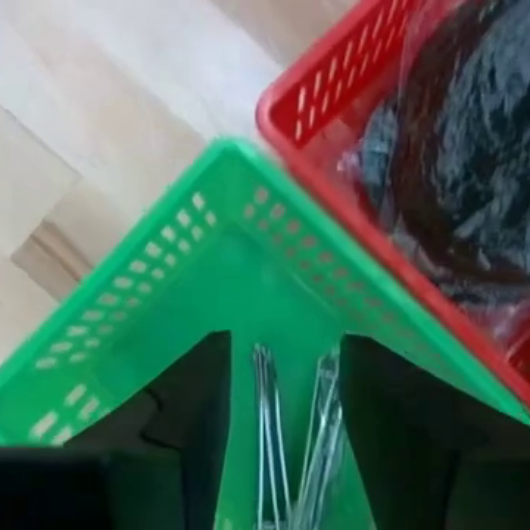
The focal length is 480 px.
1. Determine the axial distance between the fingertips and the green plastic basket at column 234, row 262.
8 centimetres.
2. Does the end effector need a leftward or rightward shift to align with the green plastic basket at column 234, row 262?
Left.
